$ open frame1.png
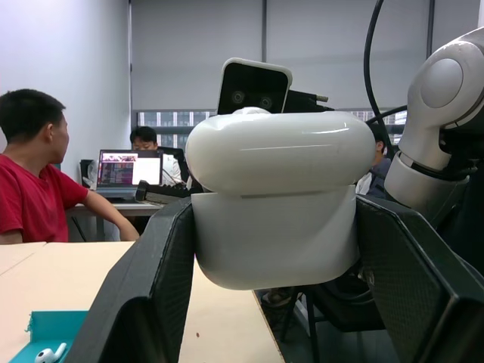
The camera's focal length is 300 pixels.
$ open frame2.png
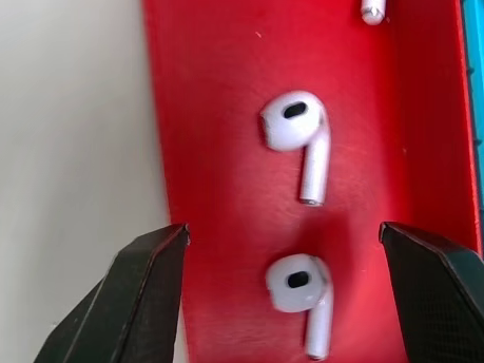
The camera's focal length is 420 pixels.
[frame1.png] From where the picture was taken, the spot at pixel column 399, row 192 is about 0.298 meters away.
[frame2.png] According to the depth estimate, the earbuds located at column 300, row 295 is 0.119 meters from the camera.
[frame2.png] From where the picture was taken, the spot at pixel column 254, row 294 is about 0.123 meters away.
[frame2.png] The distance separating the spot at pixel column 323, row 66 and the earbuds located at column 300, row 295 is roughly 0.070 meters.
